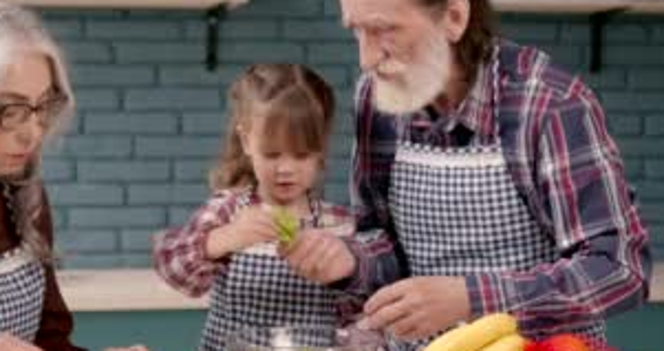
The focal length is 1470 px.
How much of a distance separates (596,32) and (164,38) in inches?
56.0

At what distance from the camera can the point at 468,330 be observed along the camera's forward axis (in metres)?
1.95

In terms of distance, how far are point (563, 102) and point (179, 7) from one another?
2282 millimetres

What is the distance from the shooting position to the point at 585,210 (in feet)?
8.48

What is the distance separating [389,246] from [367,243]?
0.05m

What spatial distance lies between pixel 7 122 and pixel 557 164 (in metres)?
0.95

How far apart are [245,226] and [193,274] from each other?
0.90ft

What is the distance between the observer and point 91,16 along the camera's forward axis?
465 cm

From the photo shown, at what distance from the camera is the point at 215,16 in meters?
4.66

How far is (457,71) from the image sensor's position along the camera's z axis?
271cm

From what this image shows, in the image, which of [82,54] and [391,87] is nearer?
[391,87]

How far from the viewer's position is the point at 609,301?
253cm

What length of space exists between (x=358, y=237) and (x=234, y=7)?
202 cm

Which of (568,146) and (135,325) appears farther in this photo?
(135,325)

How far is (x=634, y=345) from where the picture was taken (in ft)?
14.2

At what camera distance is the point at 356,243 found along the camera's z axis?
2758 millimetres

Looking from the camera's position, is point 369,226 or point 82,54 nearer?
point 369,226

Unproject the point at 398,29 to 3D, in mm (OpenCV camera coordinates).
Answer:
(115, -254, 2594)

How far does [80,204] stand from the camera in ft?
15.3

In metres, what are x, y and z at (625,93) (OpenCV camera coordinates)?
(0.98, -0.27, 5.00)

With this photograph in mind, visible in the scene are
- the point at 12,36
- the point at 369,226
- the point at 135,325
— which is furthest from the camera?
the point at 135,325

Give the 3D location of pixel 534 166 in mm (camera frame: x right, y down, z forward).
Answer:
(360, -15, 2647)

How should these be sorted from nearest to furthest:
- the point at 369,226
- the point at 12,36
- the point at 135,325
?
the point at 12,36 → the point at 369,226 → the point at 135,325
